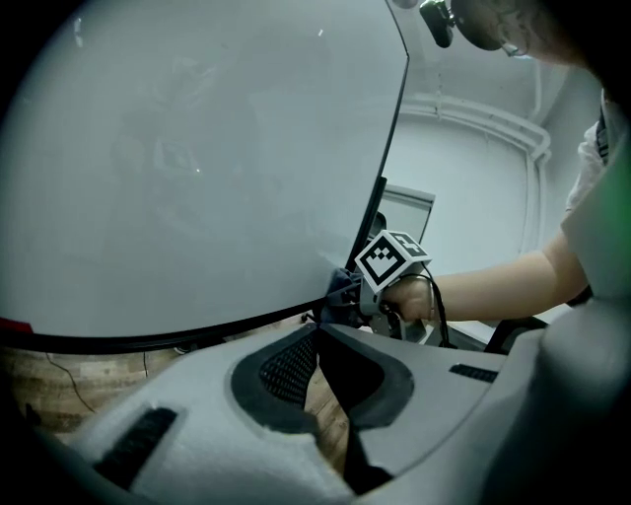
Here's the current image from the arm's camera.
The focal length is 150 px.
1. Give me the direct distance from point column 393, row 242 to point column 292, row 217. Use cm. Number only.
14.1
2. Give me the direct distance from point column 346, row 305 to point column 442, row 249. Use cm. Number only.
164.8
3. Give me the direct distance from point column 351, row 208 to point column 268, row 241. Use cm. Number only.
19.0
4. Give the depth of point column 393, row 242 relative to the camera. Use cm. Number only.
19.2
5. What's the depth of point column 442, row 249 in this frame (cm)? Number only.
129.1
6. what is distance of point column 346, row 305 to the camera
Use cm. Number only.
26.0
7. For this image, determine the depth of point column 292, row 217. Use cm. Number only.
18.4
